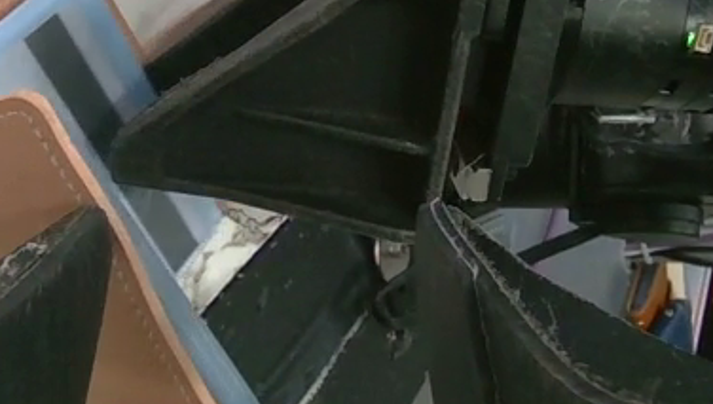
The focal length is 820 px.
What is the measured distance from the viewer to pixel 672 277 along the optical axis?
0.780m

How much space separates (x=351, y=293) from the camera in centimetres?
35.7

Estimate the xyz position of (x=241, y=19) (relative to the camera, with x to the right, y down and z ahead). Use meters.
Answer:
(-0.033, -0.053, 0.233)

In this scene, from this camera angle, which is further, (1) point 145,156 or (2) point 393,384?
(2) point 393,384

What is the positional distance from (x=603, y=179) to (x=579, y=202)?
0.072ft

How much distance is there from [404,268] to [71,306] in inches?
10.55

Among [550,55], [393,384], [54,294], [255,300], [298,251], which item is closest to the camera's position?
[54,294]

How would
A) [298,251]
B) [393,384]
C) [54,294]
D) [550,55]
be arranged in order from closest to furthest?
[54,294] → [550,55] → [298,251] → [393,384]

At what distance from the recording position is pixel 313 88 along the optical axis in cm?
19.4

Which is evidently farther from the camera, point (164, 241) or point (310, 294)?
point (310, 294)

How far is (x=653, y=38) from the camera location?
0.200m

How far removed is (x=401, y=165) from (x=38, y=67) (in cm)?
9.5

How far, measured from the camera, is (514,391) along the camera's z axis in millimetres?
88

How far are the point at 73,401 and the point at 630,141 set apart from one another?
0.893 ft

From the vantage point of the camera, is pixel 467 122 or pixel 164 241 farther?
pixel 164 241

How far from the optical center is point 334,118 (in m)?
0.197

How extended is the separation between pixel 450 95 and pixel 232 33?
8.0cm

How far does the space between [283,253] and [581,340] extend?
0.237 metres

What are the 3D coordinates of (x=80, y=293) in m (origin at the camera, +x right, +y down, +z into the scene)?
(-0.042, 0.014, 0.125)

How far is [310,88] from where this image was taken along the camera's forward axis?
0.194 metres

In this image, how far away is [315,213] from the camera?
0.204 m

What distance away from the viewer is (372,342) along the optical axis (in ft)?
1.210

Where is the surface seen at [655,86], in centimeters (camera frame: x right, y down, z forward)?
(7.5, -3.0, 21.0)
